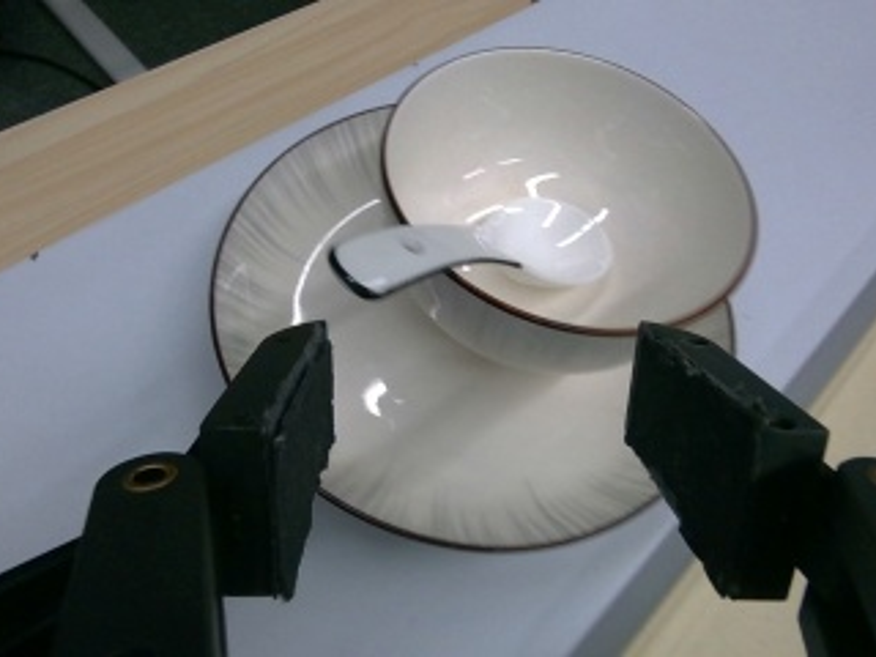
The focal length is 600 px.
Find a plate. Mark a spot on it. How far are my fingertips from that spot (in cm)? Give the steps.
Where the fingertips would meet: pixel (480, 368), depth ≈ 11.4 cm
Plate: pixel (483, 461), depth ≈ 20.0 cm
Ahead = object depth − fingertip depth = 20.0 − 11.4 = 8.6 cm
Right of the fingertips ≈ 0.8 cm
Down from the fingertips ≈ 3.7 cm
Distance = √(ahead² + right² + down²) = √(8.6² + 0.8² + 3.7²) = 9.4 cm
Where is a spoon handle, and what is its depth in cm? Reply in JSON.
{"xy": [392, 255], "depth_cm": 13.8}
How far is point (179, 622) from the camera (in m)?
0.050
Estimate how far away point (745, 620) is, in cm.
19.2
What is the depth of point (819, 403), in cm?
23.1
